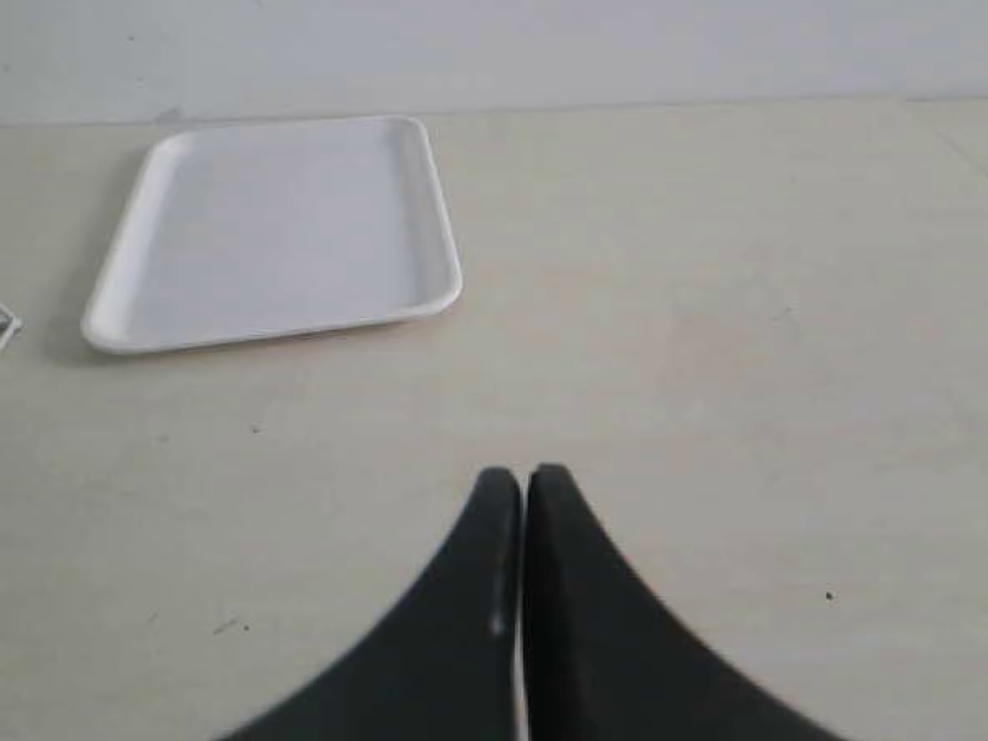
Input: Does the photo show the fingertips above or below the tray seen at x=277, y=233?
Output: The fingertips appear below the tray seen at x=277, y=233 in the photo.
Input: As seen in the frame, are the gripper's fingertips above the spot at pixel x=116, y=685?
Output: Yes.
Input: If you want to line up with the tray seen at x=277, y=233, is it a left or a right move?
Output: Left, that's it.
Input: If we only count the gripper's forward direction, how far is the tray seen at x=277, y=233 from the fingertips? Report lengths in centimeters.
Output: Close to 39.7 centimeters.
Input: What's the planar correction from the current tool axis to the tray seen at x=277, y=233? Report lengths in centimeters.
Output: Go 15.3 centimeters left and 6.3 centimeters down.
